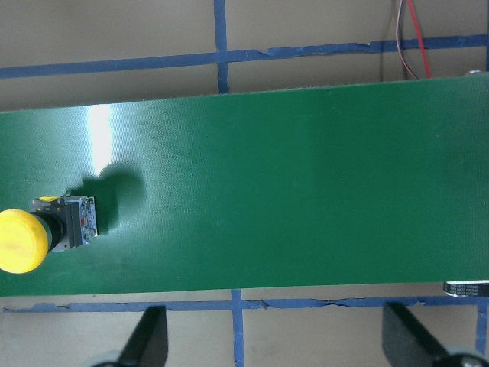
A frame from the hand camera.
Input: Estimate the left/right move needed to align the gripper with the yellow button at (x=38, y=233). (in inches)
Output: left: 5.7
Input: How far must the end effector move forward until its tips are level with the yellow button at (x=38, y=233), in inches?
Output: 2.6
